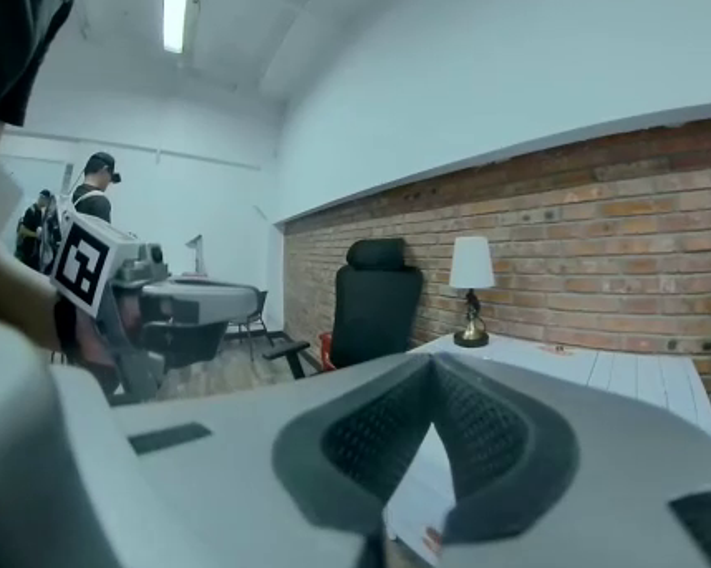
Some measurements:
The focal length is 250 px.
Straight-line distance, the point at (353, 149) to the table seen at (620, 373): 5.4 ft.
When the table seen at (620, 373) and the point at (377, 201) are compared by distance to the camera, the closer is the table seen at (620, 373).
Of the point at (266, 33) and the point at (474, 272), the more remote from the camera is the point at (266, 33).
